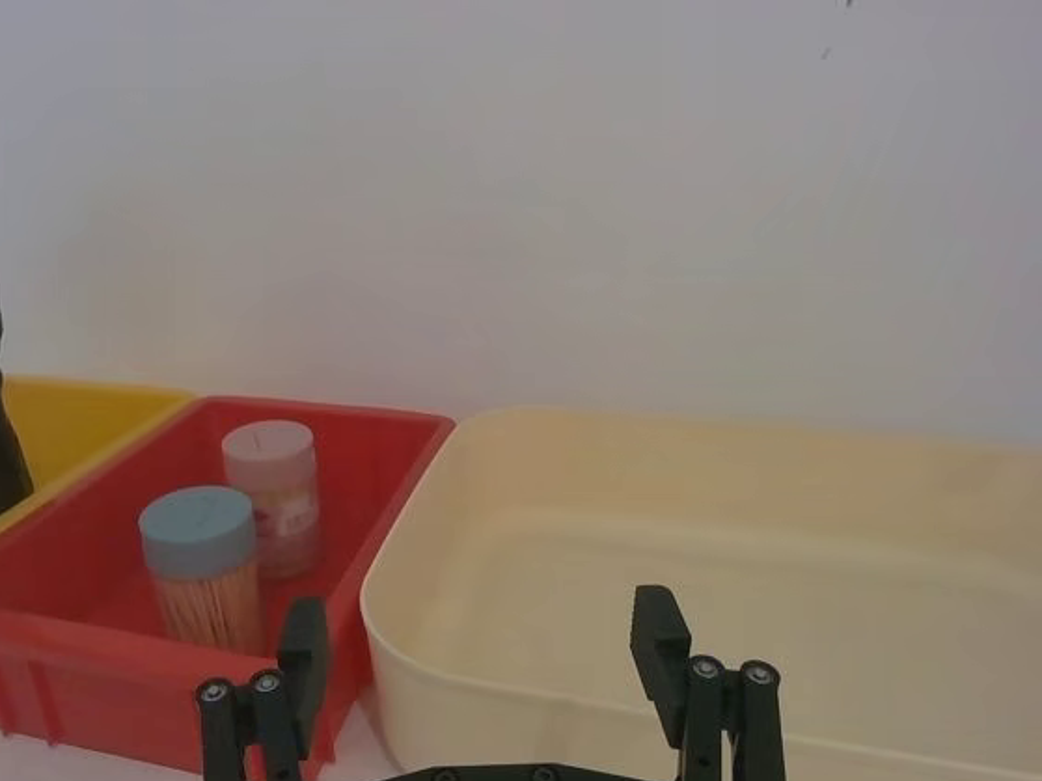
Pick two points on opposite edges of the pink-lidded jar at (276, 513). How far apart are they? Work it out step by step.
Real span ≈ 8.8 cm
Edge pixels: (265, 421), (284, 576)
Span in the image = √((284 - 265)² + (576 - 421)²) = 156 px
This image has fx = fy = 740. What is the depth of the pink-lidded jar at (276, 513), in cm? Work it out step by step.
Depth = focal length · real span / span in the image = 740 · 8.8 / 156 = 41.7 cm
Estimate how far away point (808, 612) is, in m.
0.385
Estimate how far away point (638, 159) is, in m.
0.417
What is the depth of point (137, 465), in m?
0.423
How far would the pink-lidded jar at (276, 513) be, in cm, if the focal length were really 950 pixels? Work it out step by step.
Depth = focal length · real span / span in the image = 950 · 8.8 / 156 = 53.6 cm
